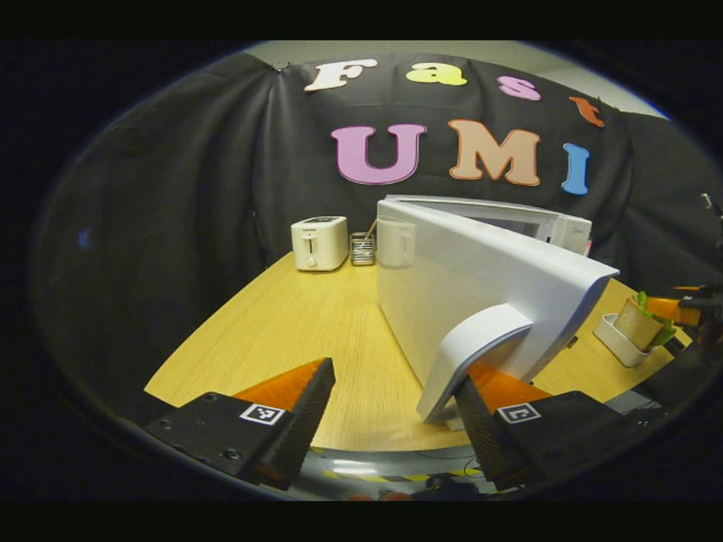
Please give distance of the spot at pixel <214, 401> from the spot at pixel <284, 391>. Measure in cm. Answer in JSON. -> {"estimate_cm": 3.7}
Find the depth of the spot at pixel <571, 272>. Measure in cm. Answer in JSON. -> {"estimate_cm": 7.2}
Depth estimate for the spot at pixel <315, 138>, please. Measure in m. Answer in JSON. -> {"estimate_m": 0.688}
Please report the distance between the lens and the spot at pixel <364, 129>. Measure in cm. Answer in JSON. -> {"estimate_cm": 65.9}
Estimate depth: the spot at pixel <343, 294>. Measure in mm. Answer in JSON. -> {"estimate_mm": 498}
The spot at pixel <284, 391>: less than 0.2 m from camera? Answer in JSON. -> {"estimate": true}
